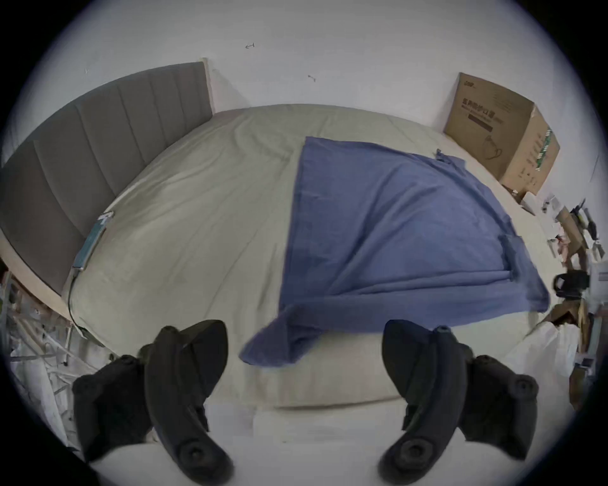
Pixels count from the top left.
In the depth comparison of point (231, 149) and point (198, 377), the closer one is point (198, 377).
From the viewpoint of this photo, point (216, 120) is 683 mm away.
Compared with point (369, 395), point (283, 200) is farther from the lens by 159 mm.
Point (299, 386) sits 133 mm from the camera.
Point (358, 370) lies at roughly 140 mm from the camera.
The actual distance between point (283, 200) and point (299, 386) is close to 252 mm.
